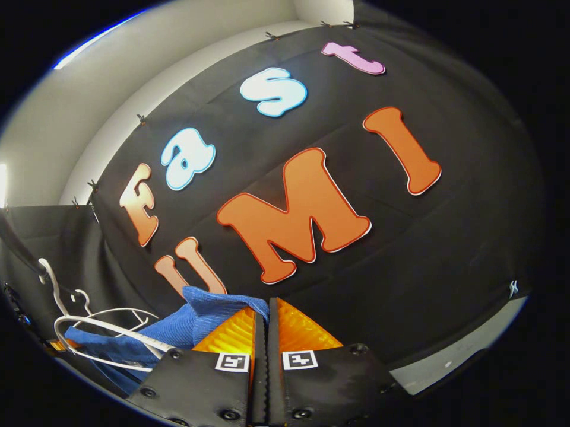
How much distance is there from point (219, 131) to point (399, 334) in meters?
1.08

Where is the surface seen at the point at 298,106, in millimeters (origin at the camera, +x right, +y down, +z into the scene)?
(50, -364, 488)

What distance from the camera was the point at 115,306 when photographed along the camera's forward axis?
455 millimetres

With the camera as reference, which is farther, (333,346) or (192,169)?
(192,169)

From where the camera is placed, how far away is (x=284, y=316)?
0.11m

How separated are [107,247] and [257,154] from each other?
3.094 feet

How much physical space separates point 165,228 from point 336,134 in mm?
664

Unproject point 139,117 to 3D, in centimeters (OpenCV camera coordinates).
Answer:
(-70.6, -56.2, 62.3)

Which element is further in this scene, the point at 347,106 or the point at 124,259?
the point at 124,259

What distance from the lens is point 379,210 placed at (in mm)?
476

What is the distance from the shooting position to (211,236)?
561 millimetres

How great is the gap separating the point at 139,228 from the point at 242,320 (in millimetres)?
761

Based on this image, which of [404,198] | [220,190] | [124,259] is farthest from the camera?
[124,259]

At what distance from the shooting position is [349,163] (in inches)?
18.84

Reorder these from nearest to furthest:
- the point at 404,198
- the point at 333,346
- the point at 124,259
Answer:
the point at 333,346, the point at 404,198, the point at 124,259

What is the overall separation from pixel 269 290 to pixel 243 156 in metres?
0.47

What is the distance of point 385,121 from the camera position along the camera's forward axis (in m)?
0.45

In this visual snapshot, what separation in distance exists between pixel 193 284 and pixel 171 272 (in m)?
0.11

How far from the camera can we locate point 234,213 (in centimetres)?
53.6

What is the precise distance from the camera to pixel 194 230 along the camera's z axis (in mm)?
569

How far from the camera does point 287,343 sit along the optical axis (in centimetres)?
8.1

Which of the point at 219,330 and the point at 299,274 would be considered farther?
the point at 299,274

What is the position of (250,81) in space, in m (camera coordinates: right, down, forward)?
(-0.104, -0.534, 0.513)
